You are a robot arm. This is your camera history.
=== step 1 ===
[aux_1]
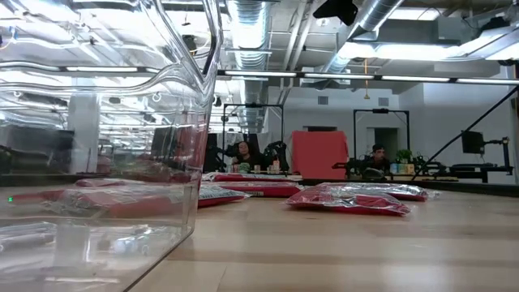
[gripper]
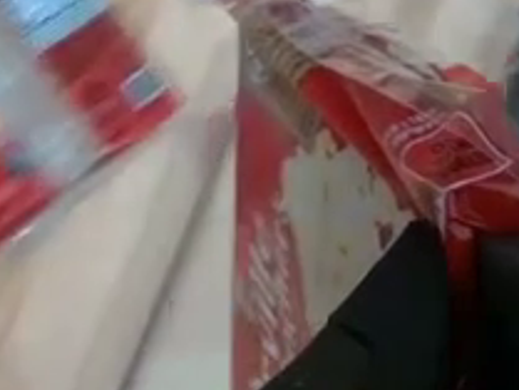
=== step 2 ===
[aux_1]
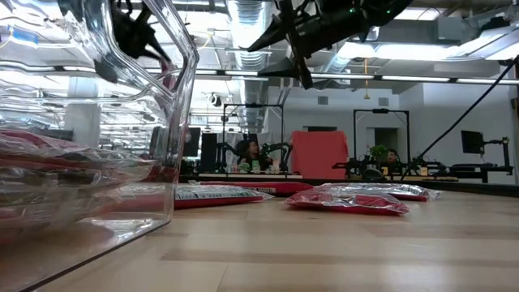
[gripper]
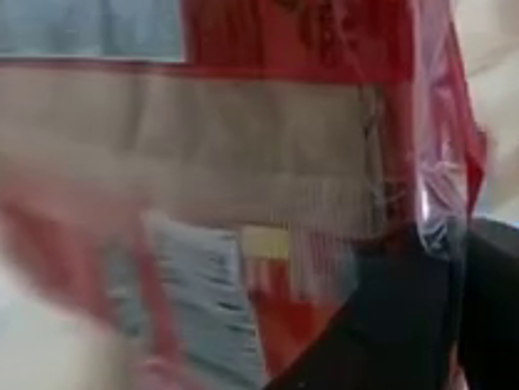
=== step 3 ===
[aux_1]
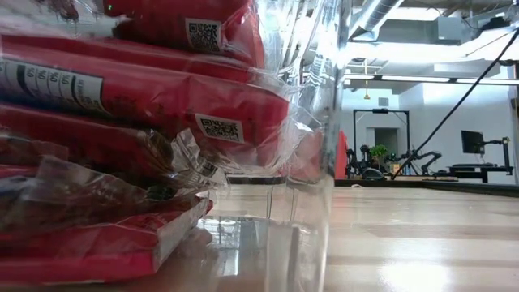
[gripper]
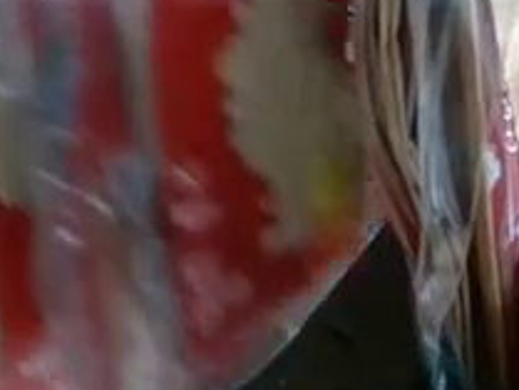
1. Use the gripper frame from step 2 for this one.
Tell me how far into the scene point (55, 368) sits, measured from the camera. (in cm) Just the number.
37.9
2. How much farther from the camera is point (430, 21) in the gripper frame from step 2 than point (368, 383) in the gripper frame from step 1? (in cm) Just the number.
4.0
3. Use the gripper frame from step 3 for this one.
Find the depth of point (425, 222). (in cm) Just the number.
8.7
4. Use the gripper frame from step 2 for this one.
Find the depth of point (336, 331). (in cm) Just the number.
7.4
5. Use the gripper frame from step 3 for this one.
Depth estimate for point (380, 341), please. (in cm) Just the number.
7.2
